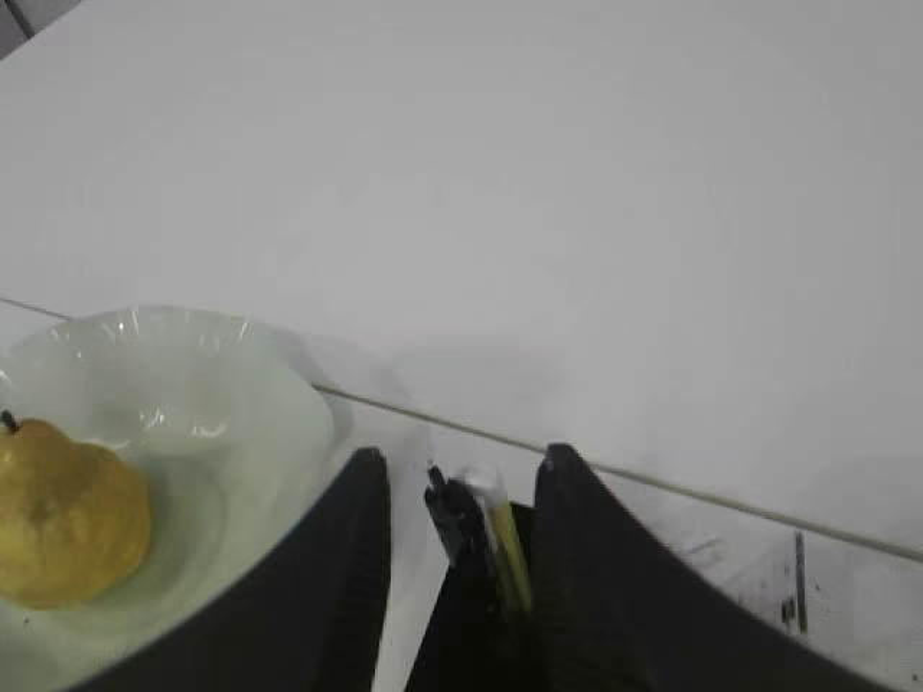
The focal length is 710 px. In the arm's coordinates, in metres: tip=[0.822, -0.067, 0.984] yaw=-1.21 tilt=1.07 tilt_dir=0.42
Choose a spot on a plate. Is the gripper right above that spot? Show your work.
Plate: pixel (191, 392)
Spot straight below the gripper: (502, 641)
Gap right in the picture ≈ -0.163 m
Gap up in the picture ≈ 0.148 m
Picture right, in the arm's axes = (cos(yaw), sin(yaw)) = (cos(-1.21), sin(-1.21)) = (0.353, -0.936)
Picture up, in the arm's axes = (-sin(yaw), cos(yaw)) = (0.936, 0.353)
Move = gap right * picture right + gap up * picture up = -0.163 * (0.353, -0.936) + 0.148 * (0.936, 0.353) = (0.081, 0.205) m
New position = tip + move = (0.822, -0.067) + (0.081, 0.205) = (0.903, 0.138) m
Distance to move = sqrt(0.081^2 + 0.205^2) = 0.220 m
Lined up (within 0.02 m)? 0.220 >= 0.02, so no
